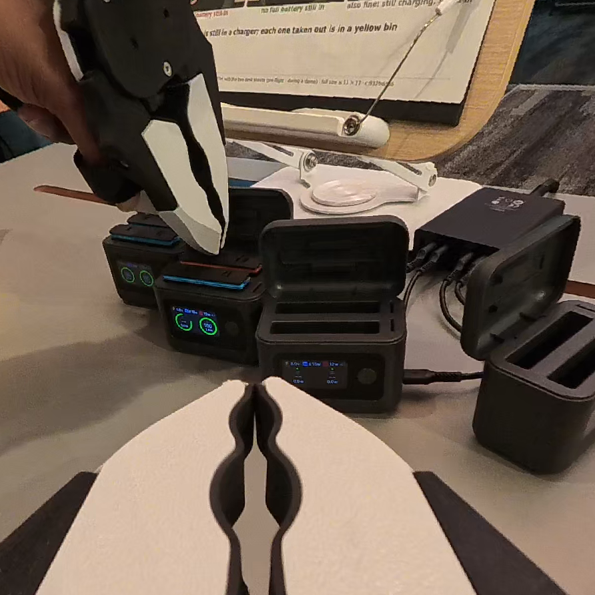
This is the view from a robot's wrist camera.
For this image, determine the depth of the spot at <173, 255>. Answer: 37.3 centimeters.
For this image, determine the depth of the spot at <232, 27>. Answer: 45.4 centimeters.
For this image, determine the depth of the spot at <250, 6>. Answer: 44.4 centimeters.
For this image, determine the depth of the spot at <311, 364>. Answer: 27.6 centimeters.
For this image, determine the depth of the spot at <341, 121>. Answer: 37.6 centimeters.
